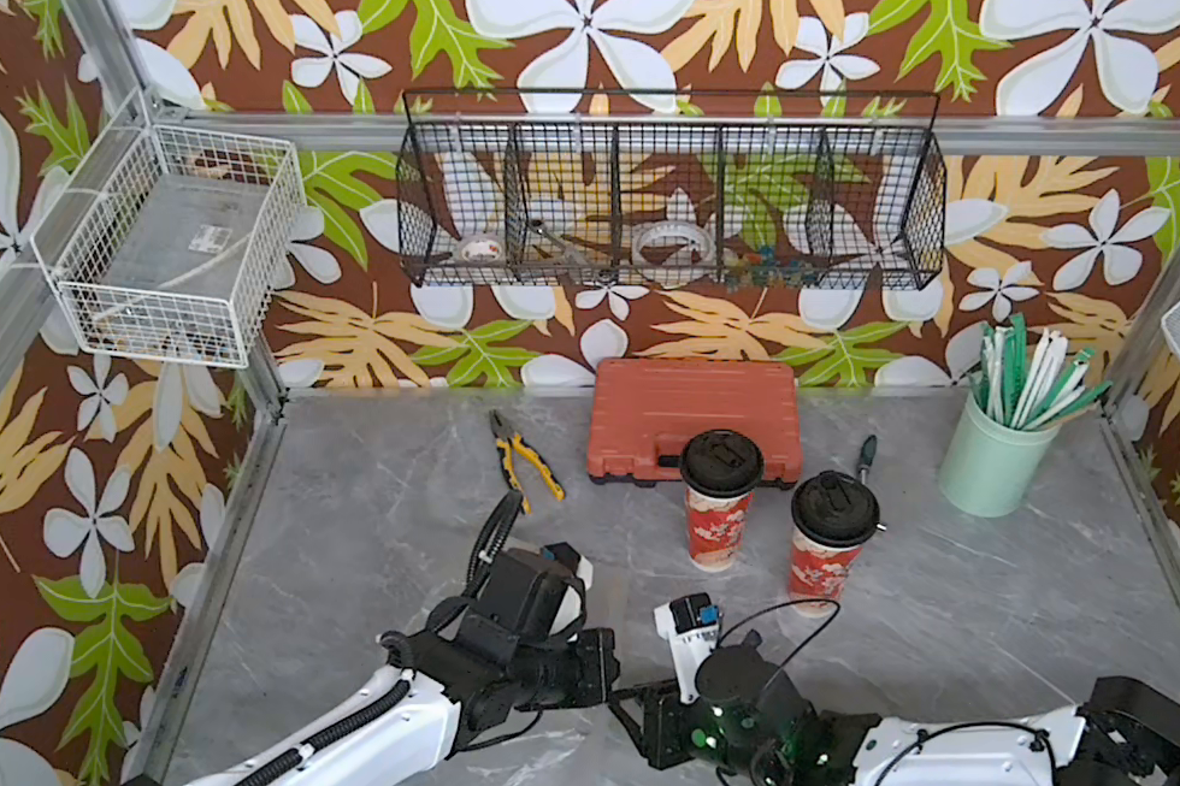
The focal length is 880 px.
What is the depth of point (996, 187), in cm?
101.8
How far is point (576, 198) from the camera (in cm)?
100.1
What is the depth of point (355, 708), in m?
0.557
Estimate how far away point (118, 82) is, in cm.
89.2
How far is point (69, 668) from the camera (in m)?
0.840
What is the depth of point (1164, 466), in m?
1.171
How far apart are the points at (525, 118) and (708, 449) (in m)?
0.405
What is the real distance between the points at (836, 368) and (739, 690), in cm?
69.6
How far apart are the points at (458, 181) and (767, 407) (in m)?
0.475
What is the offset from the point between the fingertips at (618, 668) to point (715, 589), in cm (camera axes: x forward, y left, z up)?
17.3, -10.9, 5.7
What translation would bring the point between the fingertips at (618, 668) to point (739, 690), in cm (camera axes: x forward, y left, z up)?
-20.7, -9.8, 2.7
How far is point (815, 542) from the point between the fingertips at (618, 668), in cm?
23.2
